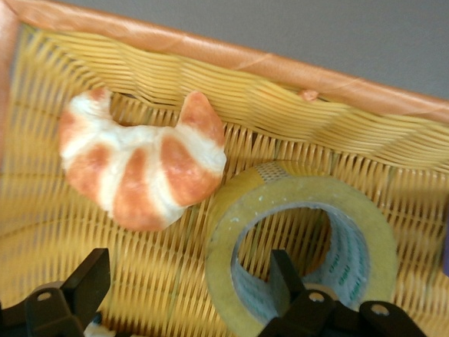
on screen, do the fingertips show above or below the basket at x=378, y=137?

Below.

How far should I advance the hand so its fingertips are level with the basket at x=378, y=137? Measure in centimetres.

About 1.7 centimetres.

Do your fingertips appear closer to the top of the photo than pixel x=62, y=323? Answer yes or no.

Yes.

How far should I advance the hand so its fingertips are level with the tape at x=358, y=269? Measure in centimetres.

About 1.7 centimetres.

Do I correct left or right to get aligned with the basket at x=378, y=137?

Right.

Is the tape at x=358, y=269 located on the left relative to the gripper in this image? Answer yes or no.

No.

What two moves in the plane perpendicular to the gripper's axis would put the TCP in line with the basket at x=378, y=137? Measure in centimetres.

Right by 11.1 centimetres, up by 7.2 centimetres.

